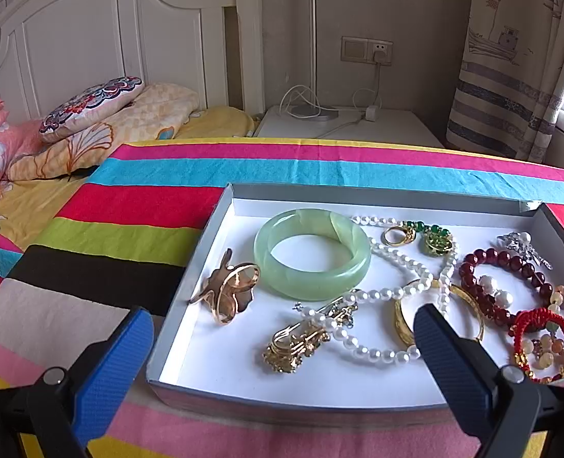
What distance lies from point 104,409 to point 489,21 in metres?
0.94

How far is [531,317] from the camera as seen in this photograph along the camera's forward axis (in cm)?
14.4

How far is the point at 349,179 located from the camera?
0.31m

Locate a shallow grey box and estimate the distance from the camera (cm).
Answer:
(206, 240), 19.8 cm

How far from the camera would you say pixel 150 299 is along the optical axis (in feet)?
0.64

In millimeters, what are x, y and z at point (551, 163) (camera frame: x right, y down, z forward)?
(598, -141, 501)

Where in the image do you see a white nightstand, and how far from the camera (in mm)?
(349,130), 815 mm

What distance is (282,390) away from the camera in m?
0.14

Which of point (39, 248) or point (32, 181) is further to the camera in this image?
point (32, 181)

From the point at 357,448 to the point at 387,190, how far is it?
0.611ft

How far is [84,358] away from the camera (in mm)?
74

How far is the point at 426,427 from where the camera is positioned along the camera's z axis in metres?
0.12

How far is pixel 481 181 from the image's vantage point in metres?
0.31

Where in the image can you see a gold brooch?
(229,287)

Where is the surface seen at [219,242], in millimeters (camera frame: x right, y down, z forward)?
(-44, 9, 218)

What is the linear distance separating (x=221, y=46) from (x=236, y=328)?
993 mm

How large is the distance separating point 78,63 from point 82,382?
134.1cm

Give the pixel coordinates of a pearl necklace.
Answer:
(392, 294)

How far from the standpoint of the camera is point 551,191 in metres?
0.30

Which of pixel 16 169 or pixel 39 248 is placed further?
pixel 16 169

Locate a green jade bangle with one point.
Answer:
(311,262)

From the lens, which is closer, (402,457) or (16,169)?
(402,457)
